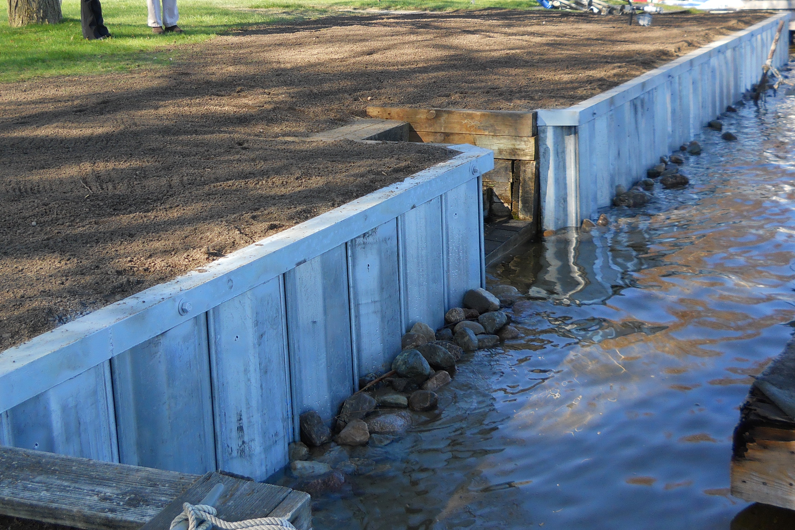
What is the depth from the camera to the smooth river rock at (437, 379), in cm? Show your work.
Edge pixels: (421, 389), (448, 372)
Real span across the view ~ 13.2 cm
Apparent span = sqrt((448 - 421)**2 + (389 - 372)**2) = 32 px
Focal length ~ 1060 px
Depth = focal length * real span / apparent span = 1060 * 13.2 / 32 = 437.2 cm
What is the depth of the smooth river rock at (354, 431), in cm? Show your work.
Edge pixels: (334, 438), (369, 438)
Real span across the view ~ 13.5 cm
Apparent span = 369 - 334 = 35 px
Depth = focal length * real span / apparent span = 1060 * 13.5 / 35 = 408.9 cm
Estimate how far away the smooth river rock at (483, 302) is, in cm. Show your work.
Edge pixels: (465, 293), (498, 309)
Real span across the view ~ 18.5 cm
Apparent span = sqrt((498 - 465)**2 + (309 - 293)**2) = 37 px
Depth = focal length * real span / apparent span = 1060 * 18.5 / 37 = 530.0 cm
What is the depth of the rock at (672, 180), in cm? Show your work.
Edge pixels: (661, 183), (688, 178)
Real span across the view ~ 21.7 cm
Apparent span = sqrt((688 - 661)**2 + (183 - 178)**2) = 27 px
Depth = focal length * real span / apparent span = 1060 * 21.7 / 27 = 851.9 cm
